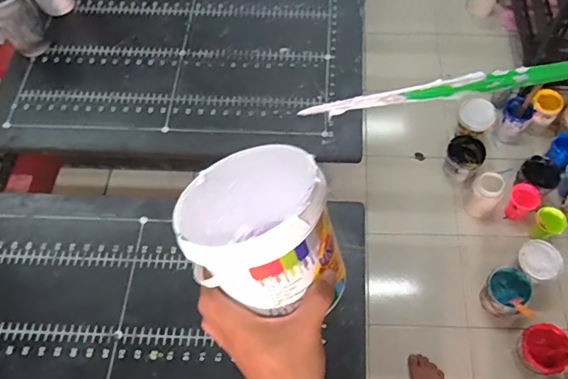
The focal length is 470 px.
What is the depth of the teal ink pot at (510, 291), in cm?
139.0
